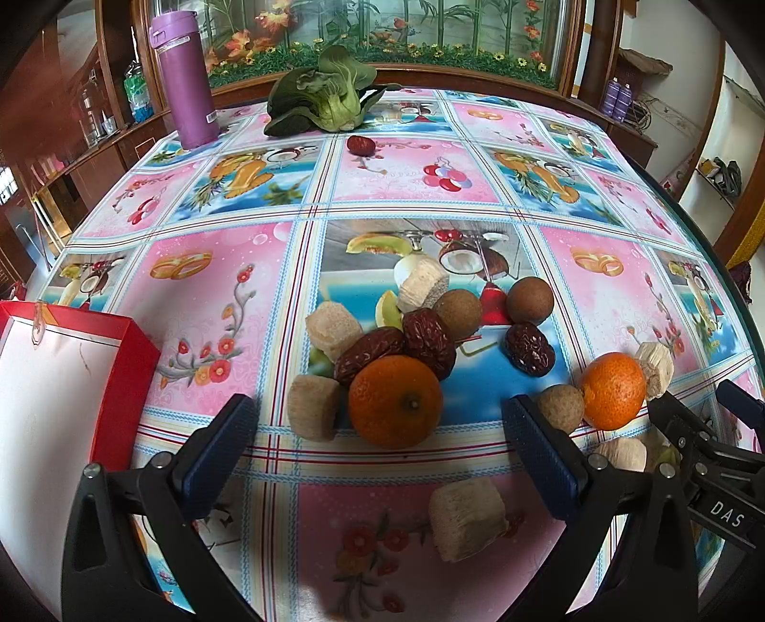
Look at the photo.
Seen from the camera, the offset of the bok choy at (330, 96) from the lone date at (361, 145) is 3 centimetres left, 7 centimetres up and 0 centimetres back.
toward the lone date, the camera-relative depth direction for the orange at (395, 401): farther
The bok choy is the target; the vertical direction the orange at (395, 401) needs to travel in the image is up.
